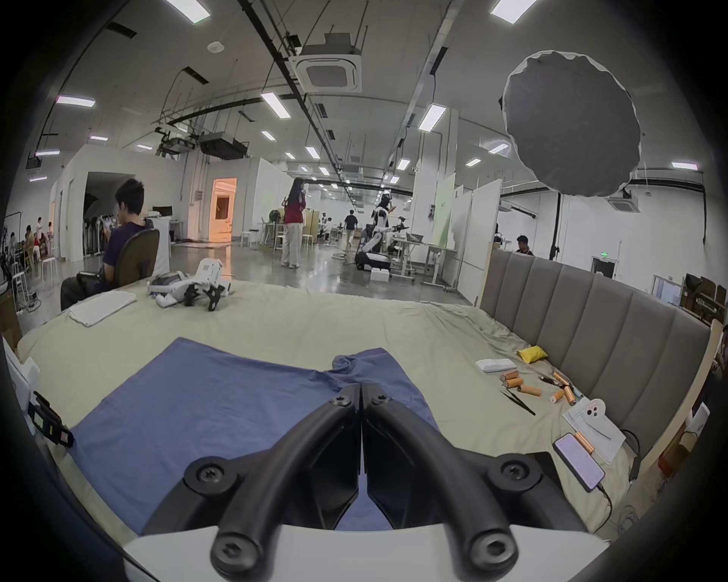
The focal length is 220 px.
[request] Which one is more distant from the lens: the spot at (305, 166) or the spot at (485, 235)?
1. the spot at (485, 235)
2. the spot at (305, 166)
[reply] 2
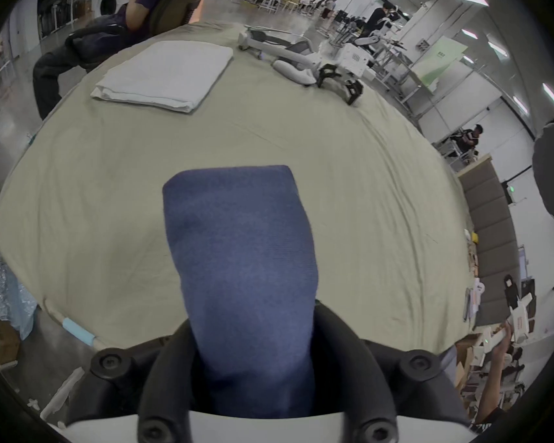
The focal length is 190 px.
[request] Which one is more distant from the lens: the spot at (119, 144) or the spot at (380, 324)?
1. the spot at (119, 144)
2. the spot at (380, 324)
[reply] 2
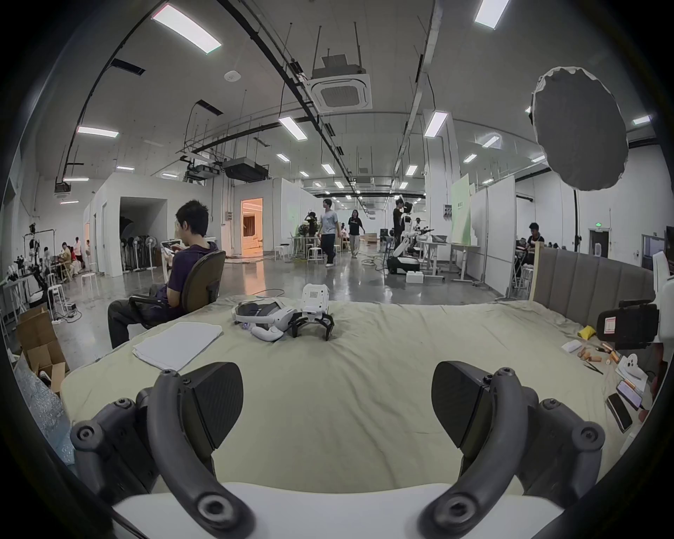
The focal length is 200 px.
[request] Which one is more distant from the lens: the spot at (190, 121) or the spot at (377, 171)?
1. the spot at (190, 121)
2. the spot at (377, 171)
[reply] 2
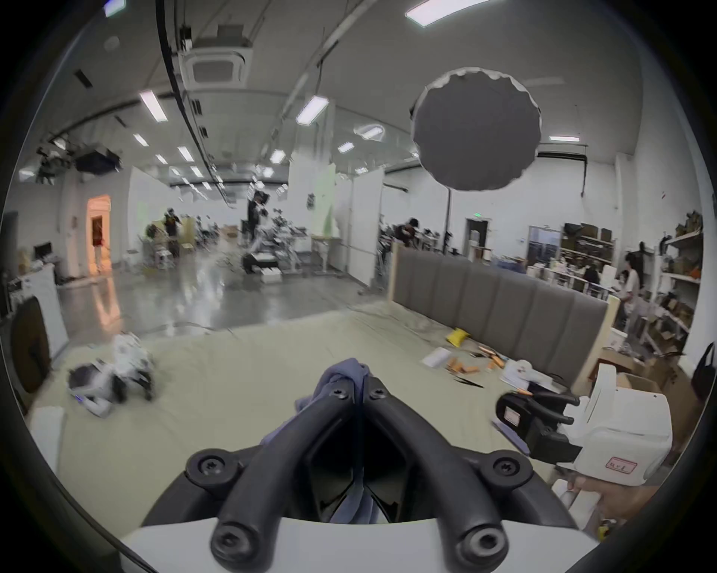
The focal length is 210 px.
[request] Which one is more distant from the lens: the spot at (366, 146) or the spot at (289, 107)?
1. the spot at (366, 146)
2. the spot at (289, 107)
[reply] 1
